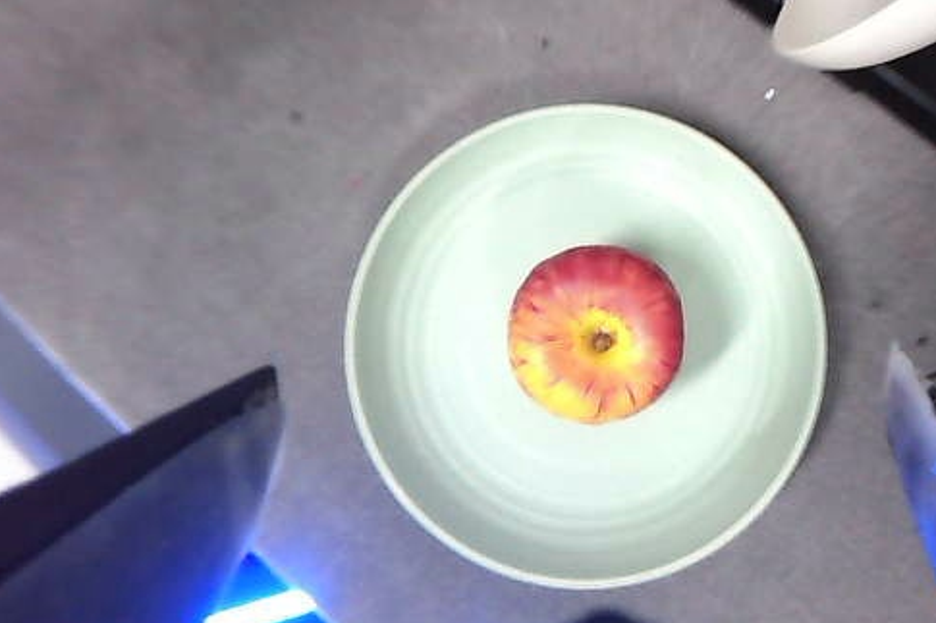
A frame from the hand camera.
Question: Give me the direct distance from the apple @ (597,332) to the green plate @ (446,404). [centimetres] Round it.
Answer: Approx. 9 cm.

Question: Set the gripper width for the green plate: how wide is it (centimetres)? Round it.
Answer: Approx. 20 cm.

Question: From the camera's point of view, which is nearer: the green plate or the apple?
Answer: The apple.

